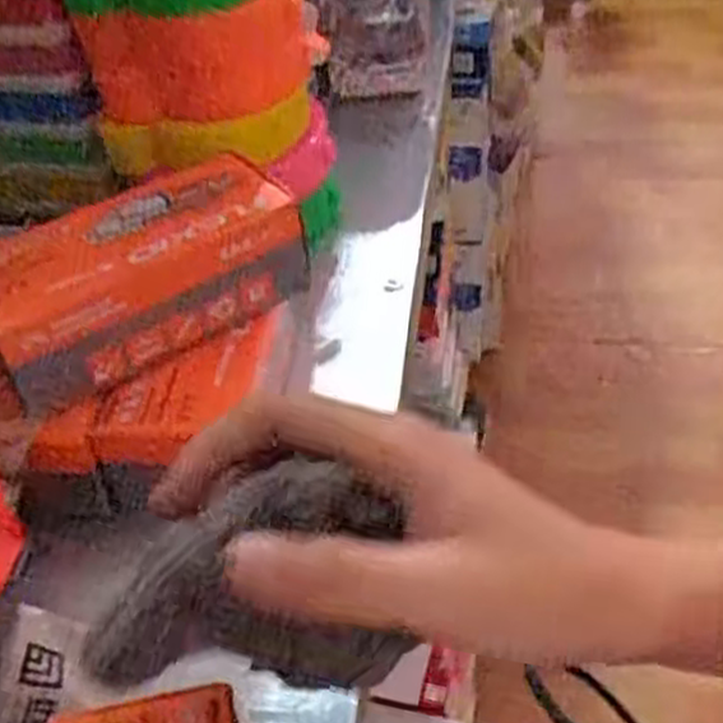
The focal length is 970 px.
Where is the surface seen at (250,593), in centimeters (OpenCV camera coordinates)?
(-2.7, 5.7, 23.7)

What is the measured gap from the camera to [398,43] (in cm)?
61.2

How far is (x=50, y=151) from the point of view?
1.702 feet

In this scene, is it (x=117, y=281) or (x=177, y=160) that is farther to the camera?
(x=177, y=160)

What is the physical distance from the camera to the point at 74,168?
1.718 feet

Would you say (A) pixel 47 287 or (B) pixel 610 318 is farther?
(B) pixel 610 318

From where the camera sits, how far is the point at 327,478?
25.4 centimetres

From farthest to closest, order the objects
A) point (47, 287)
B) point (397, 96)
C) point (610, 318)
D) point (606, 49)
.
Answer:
point (606, 49)
point (610, 318)
point (397, 96)
point (47, 287)

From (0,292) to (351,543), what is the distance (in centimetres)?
19.0

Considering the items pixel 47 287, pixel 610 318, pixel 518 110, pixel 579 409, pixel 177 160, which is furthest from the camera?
pixel 518 110

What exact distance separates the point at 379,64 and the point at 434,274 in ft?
0.562

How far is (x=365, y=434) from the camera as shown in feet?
0.888

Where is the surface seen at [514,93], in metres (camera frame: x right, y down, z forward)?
(0.365, -0.639, 2.344)

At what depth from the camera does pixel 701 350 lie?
1826mm

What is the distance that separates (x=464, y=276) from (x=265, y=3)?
0.487 metres

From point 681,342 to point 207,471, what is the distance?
1706 millimetres

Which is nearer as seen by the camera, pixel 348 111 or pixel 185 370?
pixel 185 370

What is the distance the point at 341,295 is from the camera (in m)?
0.499

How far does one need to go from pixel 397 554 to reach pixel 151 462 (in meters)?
0.155

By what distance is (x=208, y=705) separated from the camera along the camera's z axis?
0.272m

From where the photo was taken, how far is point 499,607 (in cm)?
24.9

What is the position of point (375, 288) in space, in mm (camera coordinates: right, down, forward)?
(7, -37, 501)

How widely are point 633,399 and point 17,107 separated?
1.390 m
